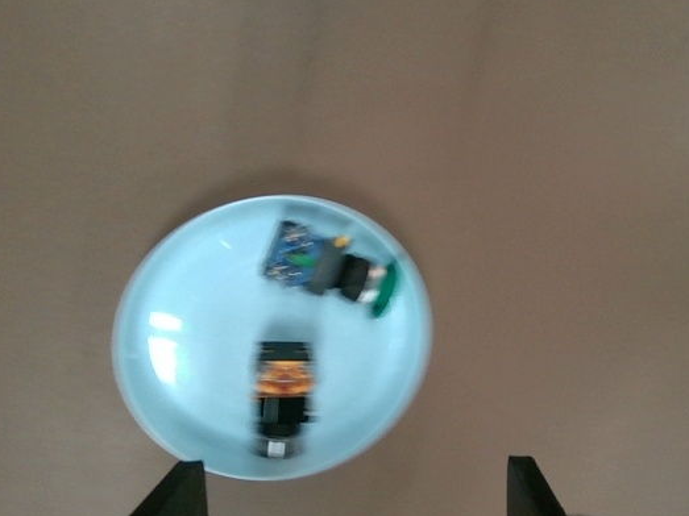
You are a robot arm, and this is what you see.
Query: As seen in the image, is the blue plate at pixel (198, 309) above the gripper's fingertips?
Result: yes
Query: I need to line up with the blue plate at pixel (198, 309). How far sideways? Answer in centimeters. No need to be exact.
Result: left by 11 centimeters
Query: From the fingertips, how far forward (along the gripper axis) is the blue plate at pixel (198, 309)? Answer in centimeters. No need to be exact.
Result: 14 centimeters
